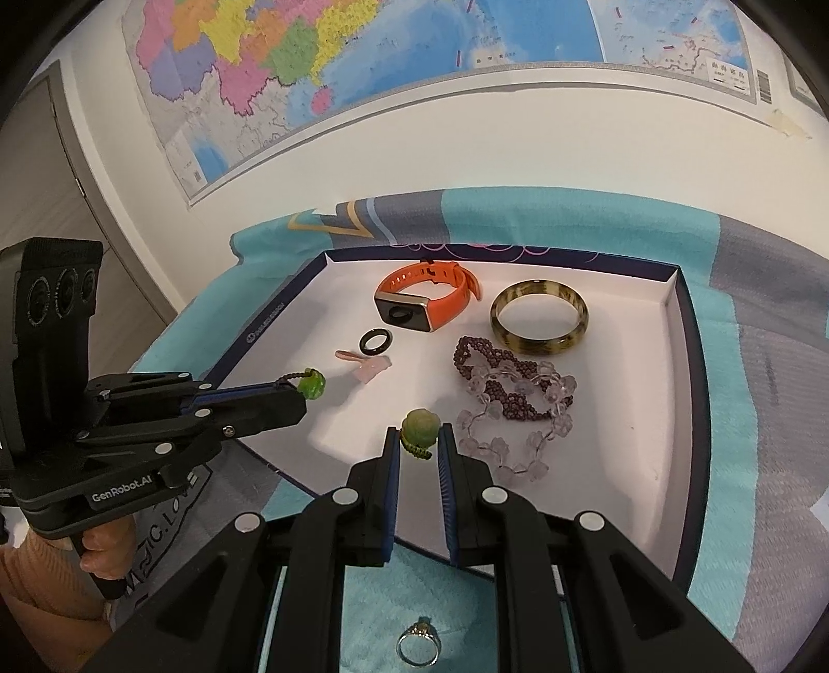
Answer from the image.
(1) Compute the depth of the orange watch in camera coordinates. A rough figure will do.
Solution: That's 20 centimeters.
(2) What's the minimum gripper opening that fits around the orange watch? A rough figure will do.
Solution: 7 centimeters, roughly.
